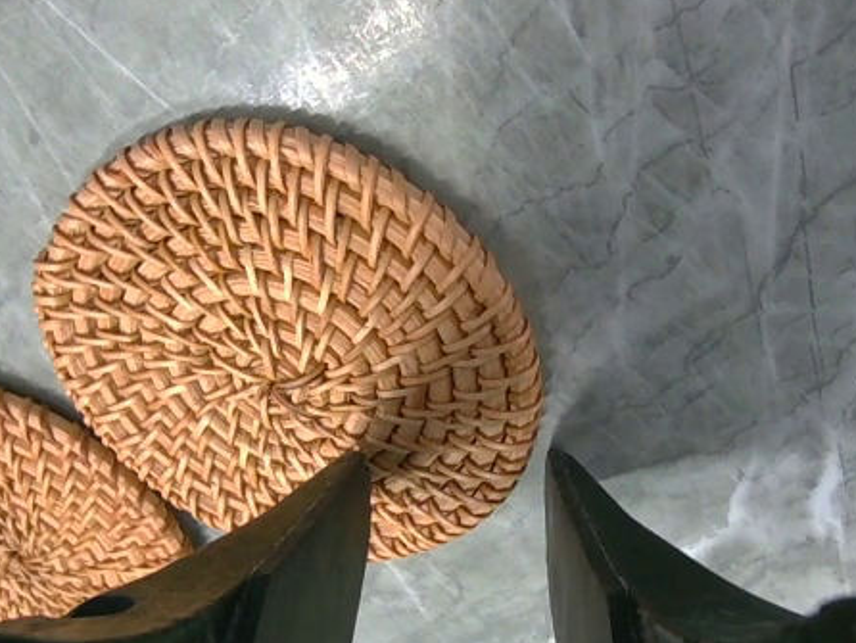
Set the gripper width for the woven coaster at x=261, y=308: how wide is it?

94 mm

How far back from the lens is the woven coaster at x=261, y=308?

135 mm

